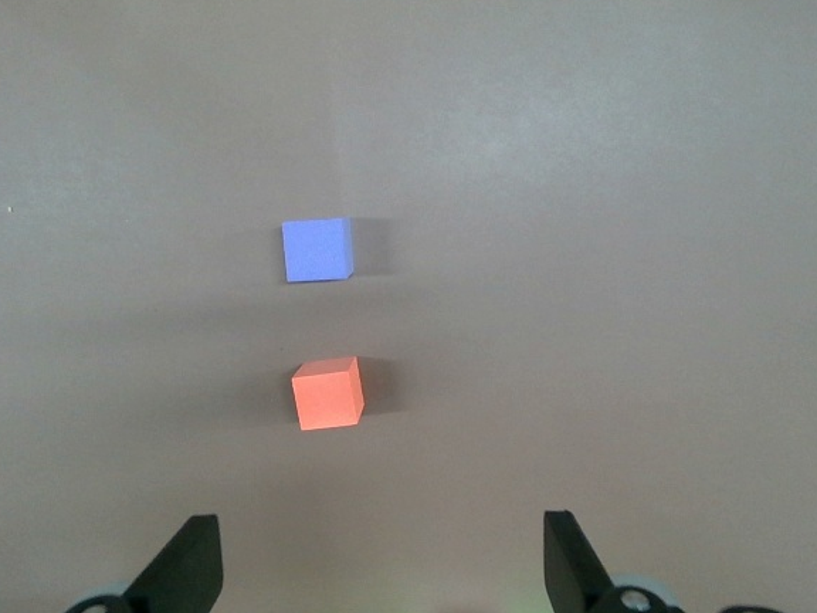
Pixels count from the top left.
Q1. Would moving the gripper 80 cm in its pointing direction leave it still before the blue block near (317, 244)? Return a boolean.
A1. false

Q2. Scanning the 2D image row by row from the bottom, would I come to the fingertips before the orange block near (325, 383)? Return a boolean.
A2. true

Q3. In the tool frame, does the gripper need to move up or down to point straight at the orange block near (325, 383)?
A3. down

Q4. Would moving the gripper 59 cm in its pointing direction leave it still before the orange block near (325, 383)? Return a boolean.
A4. false

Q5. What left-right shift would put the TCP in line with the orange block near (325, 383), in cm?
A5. left by 8.3

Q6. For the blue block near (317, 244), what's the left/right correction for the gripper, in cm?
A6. left by 8.7

